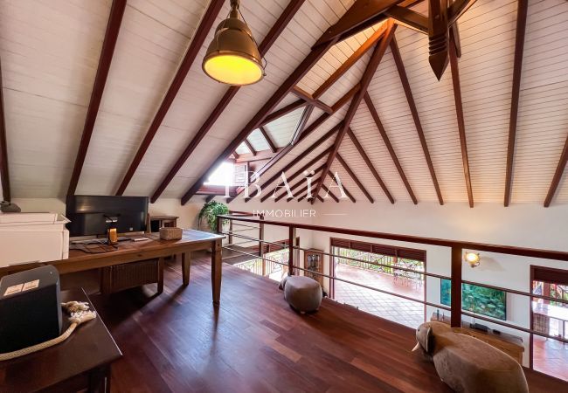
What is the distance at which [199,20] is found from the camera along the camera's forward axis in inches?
90.4

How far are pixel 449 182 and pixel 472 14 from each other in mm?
3714

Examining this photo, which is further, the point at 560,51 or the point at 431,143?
the point at 431,143

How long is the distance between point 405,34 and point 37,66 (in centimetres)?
419

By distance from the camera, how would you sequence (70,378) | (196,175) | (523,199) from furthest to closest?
(523,199) → (196,175) → (70,378)

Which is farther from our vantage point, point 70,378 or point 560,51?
point 560,51

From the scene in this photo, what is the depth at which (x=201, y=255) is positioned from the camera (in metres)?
4.83

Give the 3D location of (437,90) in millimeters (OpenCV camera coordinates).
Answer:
(2459, -1702, 3861)

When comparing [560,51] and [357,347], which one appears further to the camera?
[560,51]

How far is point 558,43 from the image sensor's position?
2865mm

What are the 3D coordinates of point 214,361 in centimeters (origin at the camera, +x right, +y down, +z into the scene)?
(-49, 117, 171)

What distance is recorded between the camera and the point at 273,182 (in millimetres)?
6297

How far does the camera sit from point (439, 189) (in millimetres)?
5949

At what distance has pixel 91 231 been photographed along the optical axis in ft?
6.30

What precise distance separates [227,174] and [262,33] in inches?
133

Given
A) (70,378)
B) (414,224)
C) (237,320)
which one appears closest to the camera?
(70,378)

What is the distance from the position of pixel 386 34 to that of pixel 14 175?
5.07 metres

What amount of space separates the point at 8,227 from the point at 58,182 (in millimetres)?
2690

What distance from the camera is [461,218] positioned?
6281 millimetres

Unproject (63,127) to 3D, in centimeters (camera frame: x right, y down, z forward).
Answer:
(-246, -78, 269)

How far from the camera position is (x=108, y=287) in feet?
8.44

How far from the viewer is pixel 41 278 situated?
96cm

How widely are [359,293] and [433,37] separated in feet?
25.0
